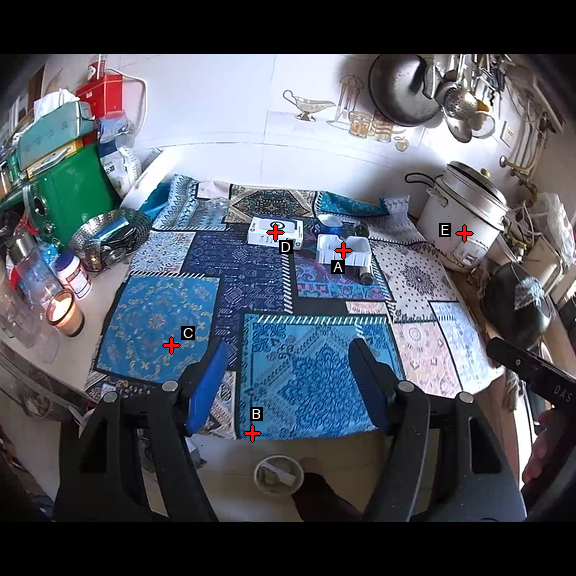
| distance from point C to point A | 35.4 cm |
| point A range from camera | 43.4 cm |
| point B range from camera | 23.1 cm |
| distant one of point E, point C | point E |
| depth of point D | 44.1 cm |
